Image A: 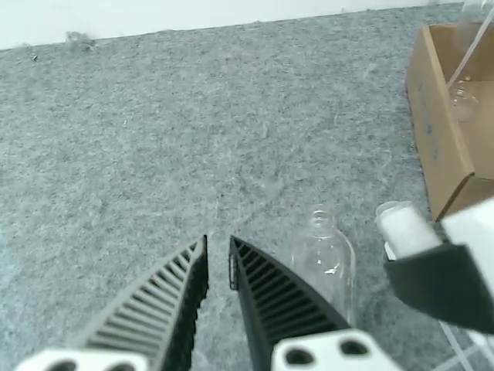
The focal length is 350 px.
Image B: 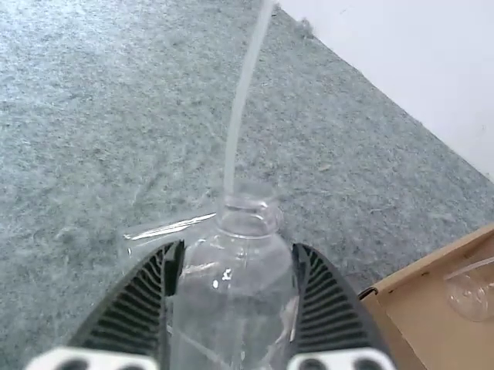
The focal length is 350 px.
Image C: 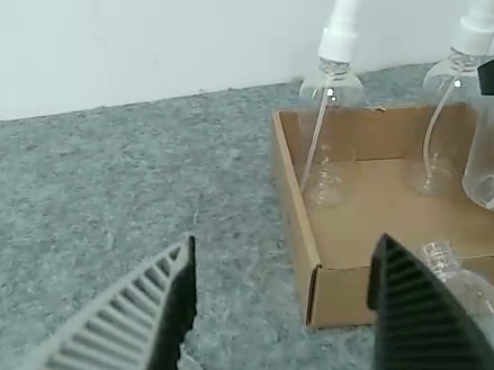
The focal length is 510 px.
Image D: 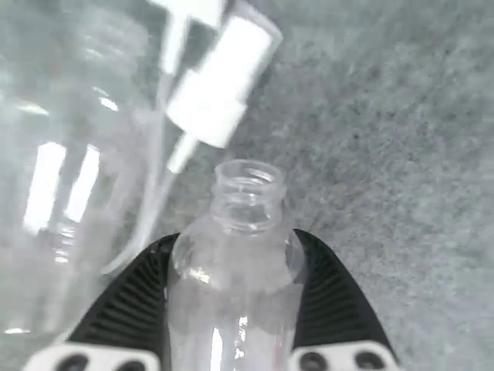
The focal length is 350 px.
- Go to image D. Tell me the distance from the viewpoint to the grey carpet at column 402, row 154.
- 0.138 m.
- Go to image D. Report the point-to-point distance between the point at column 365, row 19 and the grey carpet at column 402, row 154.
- 0.053 m.
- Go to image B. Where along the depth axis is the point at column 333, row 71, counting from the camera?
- 0.416 m.
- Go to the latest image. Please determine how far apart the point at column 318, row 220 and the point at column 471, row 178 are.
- 0.064 m.
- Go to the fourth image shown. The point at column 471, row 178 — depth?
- 0.143 m.
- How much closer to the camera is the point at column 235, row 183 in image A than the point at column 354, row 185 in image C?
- 0.079 m.
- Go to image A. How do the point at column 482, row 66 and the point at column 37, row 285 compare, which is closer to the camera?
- The point at column 37, row 285.
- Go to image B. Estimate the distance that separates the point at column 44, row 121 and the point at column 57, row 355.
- 0.242 m.
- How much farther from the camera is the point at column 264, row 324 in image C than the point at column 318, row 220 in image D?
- 0.156 m.
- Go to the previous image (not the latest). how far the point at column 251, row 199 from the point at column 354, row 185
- 0.082 m.
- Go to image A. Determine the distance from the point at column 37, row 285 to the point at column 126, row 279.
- 0.071 m.
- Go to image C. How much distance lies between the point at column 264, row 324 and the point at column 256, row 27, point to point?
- 0.286 m.
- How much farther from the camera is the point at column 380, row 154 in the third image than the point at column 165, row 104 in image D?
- 0.281 m.
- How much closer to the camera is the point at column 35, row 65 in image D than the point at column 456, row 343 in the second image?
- 0.125 m.
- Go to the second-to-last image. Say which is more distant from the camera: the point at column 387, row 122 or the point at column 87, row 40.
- The point at column 87, row 40.
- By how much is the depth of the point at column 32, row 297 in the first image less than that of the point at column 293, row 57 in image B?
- 0.141 m.
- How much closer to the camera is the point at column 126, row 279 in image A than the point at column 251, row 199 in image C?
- 0.107 m.
